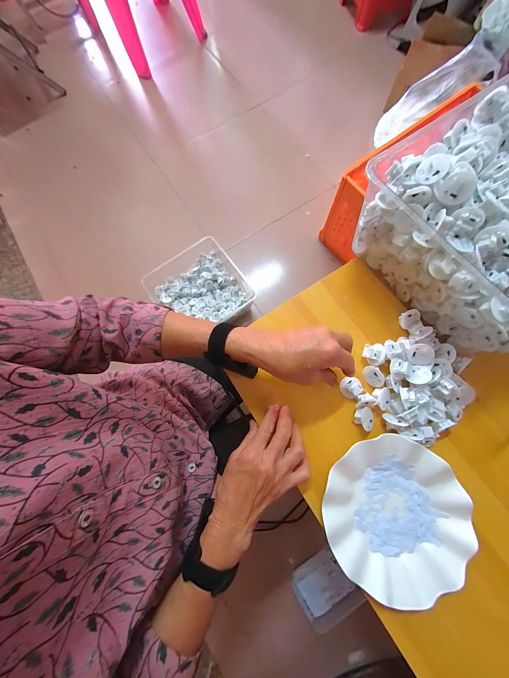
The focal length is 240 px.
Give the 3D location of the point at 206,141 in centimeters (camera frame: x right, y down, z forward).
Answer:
(-26.8, -110.8, 133.9)

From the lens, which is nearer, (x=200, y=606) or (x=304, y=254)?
(x=200, y=606)

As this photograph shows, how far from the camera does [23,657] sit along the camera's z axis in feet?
0.51

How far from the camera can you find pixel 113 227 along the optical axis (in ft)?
4.82

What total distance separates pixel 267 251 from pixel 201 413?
83.1 centimetres

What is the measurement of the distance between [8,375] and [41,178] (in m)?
1.87

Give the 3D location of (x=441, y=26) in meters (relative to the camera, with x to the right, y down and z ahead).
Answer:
(0.756, -1.263, 0.966)

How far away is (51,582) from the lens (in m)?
0.18

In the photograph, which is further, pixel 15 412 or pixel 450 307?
pixel 450 307

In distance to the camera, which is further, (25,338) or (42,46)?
(42,46)

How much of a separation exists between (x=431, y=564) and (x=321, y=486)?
0.15 m

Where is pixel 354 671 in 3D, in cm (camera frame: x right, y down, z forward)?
(28.8, 95.8, 68.8)

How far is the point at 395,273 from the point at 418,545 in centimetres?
37.6

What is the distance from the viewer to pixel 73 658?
0.610 feet

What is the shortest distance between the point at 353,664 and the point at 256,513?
88.8cm

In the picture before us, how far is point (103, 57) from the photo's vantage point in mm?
1505

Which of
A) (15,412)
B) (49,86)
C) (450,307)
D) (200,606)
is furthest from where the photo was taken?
(49,86)

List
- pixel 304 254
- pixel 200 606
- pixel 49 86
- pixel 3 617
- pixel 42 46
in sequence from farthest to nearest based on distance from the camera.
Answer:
pixel 42 46, pixel 49 86, pixel 304 254, pixel 200 606, pixel 3 617

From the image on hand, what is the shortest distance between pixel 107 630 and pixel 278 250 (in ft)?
3.60

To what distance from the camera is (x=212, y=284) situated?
905mm

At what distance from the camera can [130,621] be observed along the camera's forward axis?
229 millimetres

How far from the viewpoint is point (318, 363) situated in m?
0.28

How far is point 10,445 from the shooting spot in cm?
18.0
